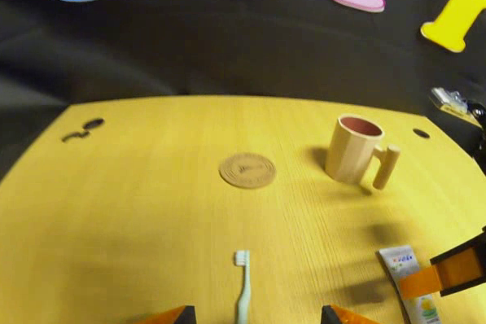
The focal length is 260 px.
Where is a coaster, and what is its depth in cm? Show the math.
Pixel: (247, 170)
Edge pixels: (220, 170), (275, 170)
Size in pixels = 275 - 220 = 55 px
True size ~ 9.4 cm
Depth = focal length * true size / size in pixels = 260 * 9.4 / 55 = 44.4 cm
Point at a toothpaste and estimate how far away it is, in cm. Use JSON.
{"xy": [398, 256], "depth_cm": 30.3}
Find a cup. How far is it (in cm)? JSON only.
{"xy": [358, 135], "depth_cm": 33.9}
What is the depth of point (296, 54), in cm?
54.0
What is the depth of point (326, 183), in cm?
42.5
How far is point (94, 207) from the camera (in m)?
0.334
